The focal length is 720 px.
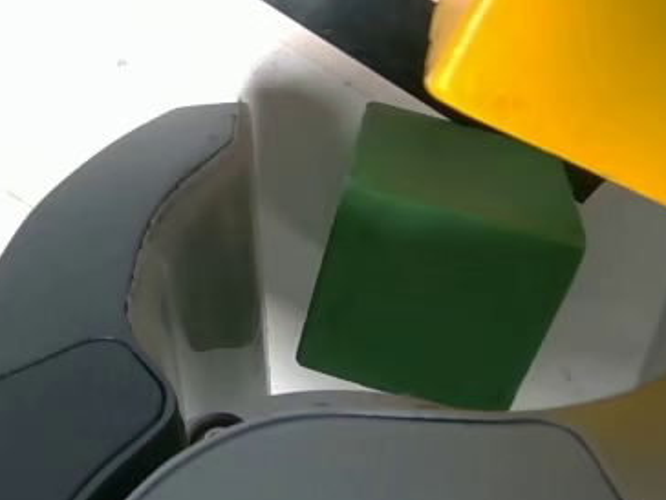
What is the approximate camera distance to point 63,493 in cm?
6.1

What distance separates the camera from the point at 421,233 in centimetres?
11.4

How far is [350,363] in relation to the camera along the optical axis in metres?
0.130

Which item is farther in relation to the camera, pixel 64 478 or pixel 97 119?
pixel 97 119

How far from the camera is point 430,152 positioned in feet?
0.429

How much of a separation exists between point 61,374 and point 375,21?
99 mm

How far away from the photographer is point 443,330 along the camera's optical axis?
123 millimetres

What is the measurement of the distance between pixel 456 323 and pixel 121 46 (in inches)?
3.64

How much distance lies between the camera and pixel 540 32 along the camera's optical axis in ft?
0.204

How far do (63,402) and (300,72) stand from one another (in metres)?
0.099

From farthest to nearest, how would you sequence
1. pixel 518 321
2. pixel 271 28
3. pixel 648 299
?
1. pixel 648 299
2. pixel 271 28
3. pixel 518 321

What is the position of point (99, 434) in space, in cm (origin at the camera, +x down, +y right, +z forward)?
(1.7, -2.1, 6.5)

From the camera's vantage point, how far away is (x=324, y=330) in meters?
0.127

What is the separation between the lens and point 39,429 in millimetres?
66

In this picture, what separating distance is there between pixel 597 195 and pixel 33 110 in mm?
128

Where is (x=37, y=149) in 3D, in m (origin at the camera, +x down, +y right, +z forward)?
(-0.025, -0.073, 0.168)

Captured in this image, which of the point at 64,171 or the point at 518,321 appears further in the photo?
the point at 64,171

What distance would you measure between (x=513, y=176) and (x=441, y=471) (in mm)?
79

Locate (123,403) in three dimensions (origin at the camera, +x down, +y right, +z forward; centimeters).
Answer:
(1.5, -2.0, 6.7)

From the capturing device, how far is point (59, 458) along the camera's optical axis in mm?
63

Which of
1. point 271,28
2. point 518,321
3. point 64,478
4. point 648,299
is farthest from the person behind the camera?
point 648,299

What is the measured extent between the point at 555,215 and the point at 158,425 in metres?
0.076

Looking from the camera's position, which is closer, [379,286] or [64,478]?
[64,478]
